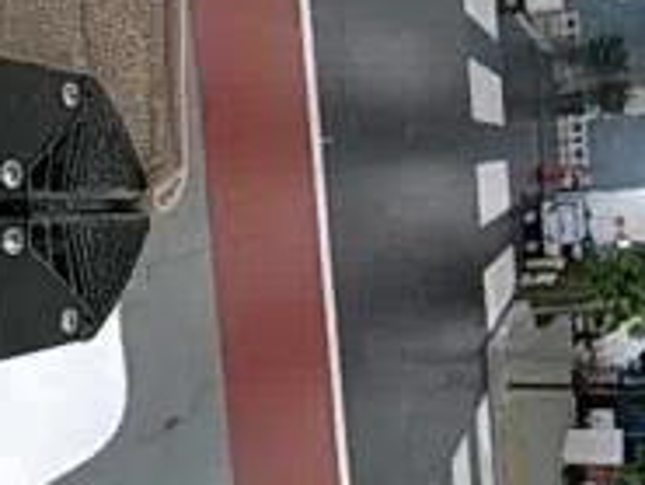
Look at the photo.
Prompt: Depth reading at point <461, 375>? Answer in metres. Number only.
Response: 5.50

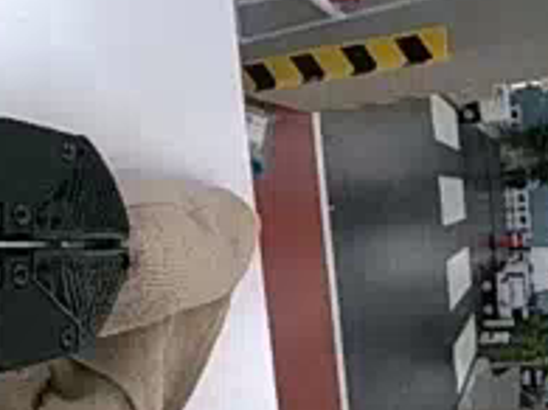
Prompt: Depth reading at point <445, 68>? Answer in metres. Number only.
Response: 2.21

